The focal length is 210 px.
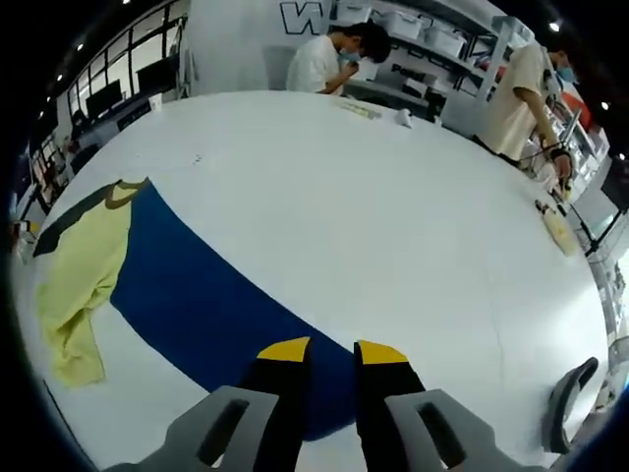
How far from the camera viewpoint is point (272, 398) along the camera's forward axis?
0.177ft

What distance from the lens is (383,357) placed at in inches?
3.26

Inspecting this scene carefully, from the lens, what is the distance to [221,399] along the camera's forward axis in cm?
4.9

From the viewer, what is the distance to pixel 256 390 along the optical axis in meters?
0.060

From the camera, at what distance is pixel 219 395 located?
0.165ft

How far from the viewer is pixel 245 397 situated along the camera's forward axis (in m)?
0.052

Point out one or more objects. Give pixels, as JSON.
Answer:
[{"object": "garment", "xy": [84, 285]}]

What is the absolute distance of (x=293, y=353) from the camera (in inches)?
3.49
